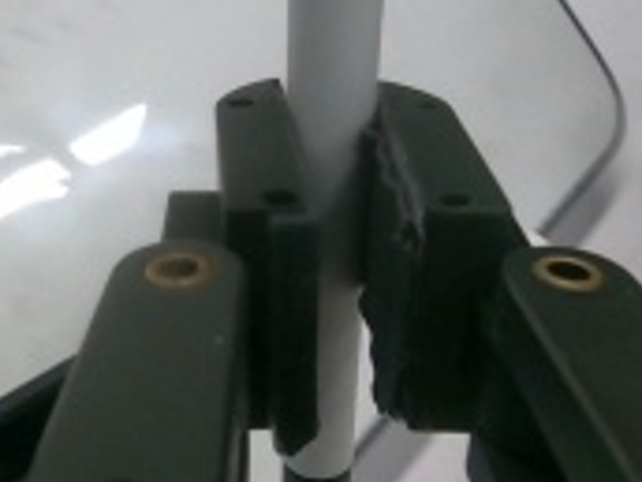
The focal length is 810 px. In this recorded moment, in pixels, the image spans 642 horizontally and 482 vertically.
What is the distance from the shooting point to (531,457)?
0.08m

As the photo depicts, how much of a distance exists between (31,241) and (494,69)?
20.2cm

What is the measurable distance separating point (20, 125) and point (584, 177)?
22.8 cm

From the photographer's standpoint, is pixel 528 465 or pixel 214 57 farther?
pixel 214 57

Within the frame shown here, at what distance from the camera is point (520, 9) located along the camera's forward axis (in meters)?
0.35

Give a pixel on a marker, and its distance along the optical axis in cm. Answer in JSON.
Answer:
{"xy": [337, 117], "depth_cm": 10.3}

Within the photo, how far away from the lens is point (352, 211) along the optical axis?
10.7 centimetres

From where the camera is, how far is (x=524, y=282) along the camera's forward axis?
0.08 m

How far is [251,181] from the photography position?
90 mm

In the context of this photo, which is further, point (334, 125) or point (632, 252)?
point (632, 252)

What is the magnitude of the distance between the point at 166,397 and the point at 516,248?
42mm

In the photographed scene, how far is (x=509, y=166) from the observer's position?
1.033 ft

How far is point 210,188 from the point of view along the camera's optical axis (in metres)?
0.24

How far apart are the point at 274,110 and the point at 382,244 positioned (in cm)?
2.3

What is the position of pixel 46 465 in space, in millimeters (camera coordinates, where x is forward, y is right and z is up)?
(56, -19, -16)

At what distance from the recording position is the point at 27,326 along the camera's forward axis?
195 mm

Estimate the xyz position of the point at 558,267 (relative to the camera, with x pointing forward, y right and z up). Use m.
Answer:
(0.083, 0.024, -0.003)

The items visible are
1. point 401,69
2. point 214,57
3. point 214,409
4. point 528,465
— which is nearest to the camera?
point 214,409
